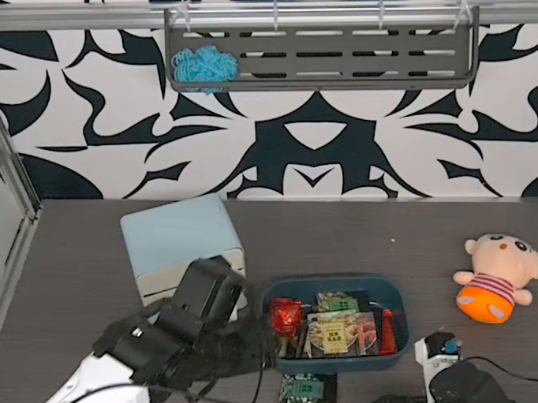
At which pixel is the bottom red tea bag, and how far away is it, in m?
(387, 347), 0.988 m
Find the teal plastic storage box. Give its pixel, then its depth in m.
(313, 322), 0.975 m
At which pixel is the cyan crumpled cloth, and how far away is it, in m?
(203, 68), 0.921 m
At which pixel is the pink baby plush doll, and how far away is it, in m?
(504, 266), 1.025 m
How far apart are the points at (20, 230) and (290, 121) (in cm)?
61.0
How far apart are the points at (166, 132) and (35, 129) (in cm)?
24.5
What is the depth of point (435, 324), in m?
1.05
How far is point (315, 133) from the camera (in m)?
1.15
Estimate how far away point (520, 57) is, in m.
1.02
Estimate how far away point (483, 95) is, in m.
1.08
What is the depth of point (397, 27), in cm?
94.8
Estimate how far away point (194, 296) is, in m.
0.60
